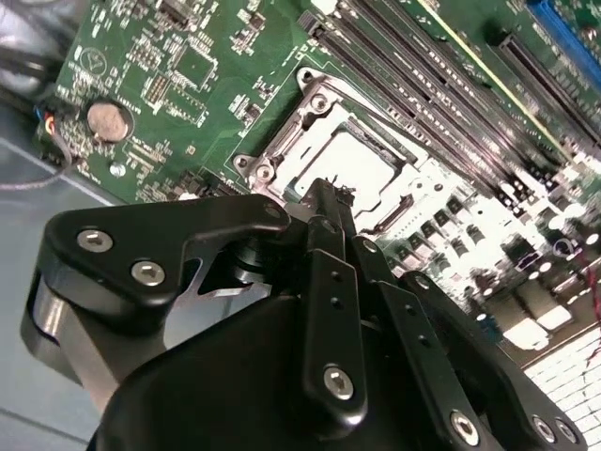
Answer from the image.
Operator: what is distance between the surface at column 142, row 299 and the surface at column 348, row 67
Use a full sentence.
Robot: Going straight from the surface at column 142, row 299 to the surface at column 348, row 67 covers 0.148 m.
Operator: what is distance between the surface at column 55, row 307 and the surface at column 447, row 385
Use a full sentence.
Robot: Going straight from the surface at column 55, row 307 to the surface at column 447, row 385 covers 0.079 m.
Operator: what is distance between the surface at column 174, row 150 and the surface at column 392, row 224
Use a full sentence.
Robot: Going straight from the surface at column 174, row 150 to the surface at column 392, row 224 covers 0.127 m.
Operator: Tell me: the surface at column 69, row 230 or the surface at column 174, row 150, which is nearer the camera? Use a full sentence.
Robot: Between the surface at column 69, row 230 and the surface at column 174, row 150, the one more in the foreground is the surface at column 69, row 230.
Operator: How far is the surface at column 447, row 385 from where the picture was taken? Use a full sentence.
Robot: Measured from the camera, the surface at column 447, row 385 is 0.072 m away.
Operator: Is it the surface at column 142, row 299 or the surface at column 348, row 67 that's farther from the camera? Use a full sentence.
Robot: Of the surface at column 142, row 299 and the surface at column 348, row 67, the one with the larger depth is the surface at column 348, row 67.
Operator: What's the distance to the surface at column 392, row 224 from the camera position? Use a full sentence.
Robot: The surface at column 392, row 224 sits 0.213 m from the camera.
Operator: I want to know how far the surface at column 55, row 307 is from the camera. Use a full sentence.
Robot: The depth of the surface at column 55, row 307 is 0.073 m.
